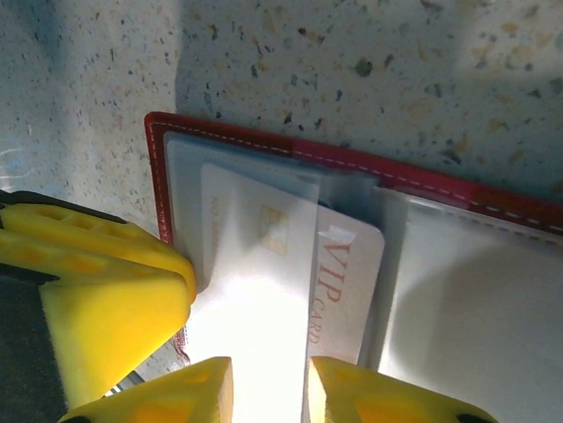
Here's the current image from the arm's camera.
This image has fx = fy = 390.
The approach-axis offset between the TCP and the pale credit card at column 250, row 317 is 0.023 metres.
